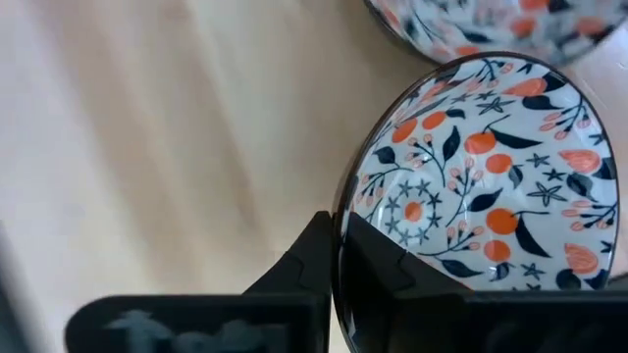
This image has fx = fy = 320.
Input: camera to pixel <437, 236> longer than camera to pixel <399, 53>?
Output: No
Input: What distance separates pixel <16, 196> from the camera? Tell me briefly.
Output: Its depth is about 7.3 in.
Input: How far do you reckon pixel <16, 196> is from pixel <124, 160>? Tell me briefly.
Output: It's about 2.7 in.
